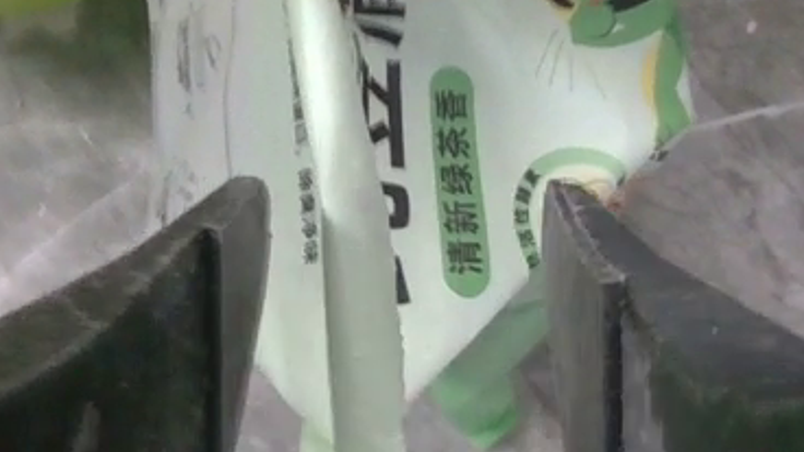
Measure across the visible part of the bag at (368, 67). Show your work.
Actual size ~ 14.8 cm
Endpoints: (155, 92), (680, 32)
Size in pixels = sqrt((680 - 155)**2 + (92 - 32)**2) = 528 px
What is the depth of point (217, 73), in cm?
24.4
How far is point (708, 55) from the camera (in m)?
0.361
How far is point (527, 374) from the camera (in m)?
0.320
